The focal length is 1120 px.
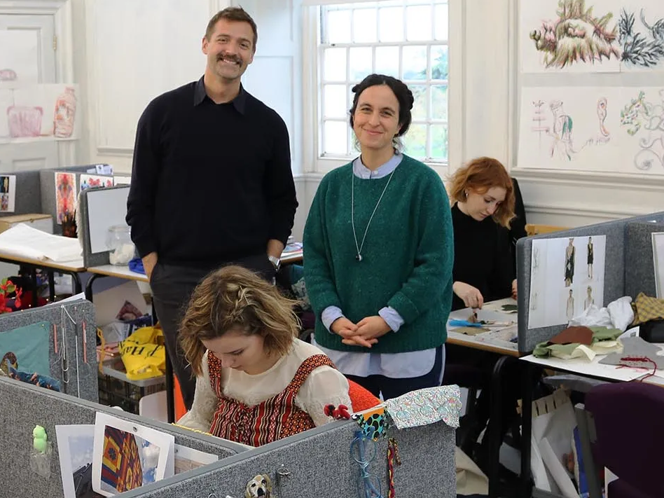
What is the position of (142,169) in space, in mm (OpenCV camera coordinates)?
(-551, -231, 3229)

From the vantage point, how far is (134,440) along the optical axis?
178cm

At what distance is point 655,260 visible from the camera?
12.5 ft

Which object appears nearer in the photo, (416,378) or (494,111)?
(416,378)

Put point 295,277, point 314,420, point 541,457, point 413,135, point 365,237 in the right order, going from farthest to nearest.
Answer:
point 413,135 → point 295,277 → point 541,457 → point 365,237 → point 314,420

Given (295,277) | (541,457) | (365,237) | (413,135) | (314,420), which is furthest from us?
(413,135)

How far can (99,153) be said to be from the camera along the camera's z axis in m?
7.86

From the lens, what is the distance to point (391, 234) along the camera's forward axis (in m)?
2.83

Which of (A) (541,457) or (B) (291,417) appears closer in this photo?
(B) (291,417)

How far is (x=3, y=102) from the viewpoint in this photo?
7455 mm

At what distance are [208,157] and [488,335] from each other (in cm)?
112

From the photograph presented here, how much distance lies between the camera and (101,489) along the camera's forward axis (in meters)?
1.86

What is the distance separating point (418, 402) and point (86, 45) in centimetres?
652

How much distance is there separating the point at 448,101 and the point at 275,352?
386cm

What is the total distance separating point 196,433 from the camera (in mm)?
1749

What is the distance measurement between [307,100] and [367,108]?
4374 millimetres

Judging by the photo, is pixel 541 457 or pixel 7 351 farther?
pixel 541 457

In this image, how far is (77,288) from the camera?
5.39m

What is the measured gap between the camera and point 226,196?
3176mm

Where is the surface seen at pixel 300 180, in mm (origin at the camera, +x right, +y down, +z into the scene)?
(-203, -434, 7097)

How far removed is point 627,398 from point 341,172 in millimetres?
922

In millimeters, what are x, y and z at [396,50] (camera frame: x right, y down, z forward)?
(373, -1167, 6676)

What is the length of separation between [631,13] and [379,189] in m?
2.76
